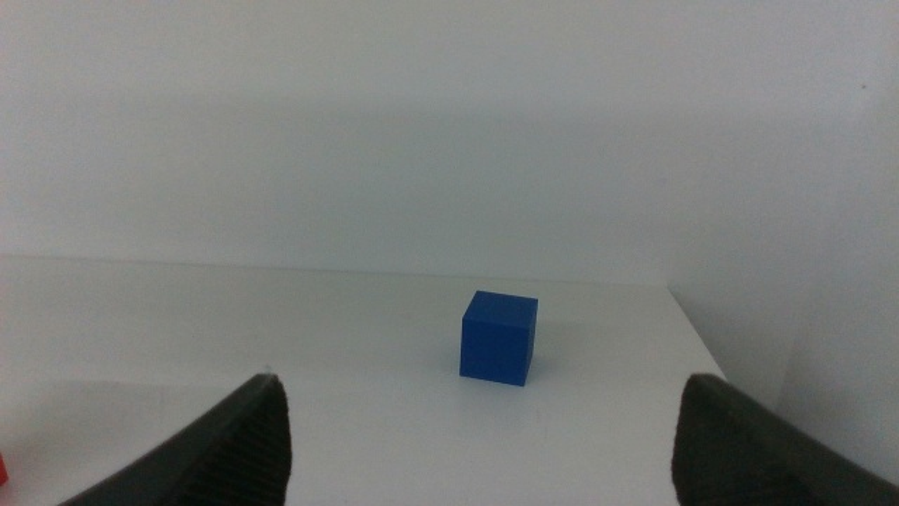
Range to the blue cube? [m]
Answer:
~0.469 m
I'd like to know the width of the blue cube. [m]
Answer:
~0.052 m
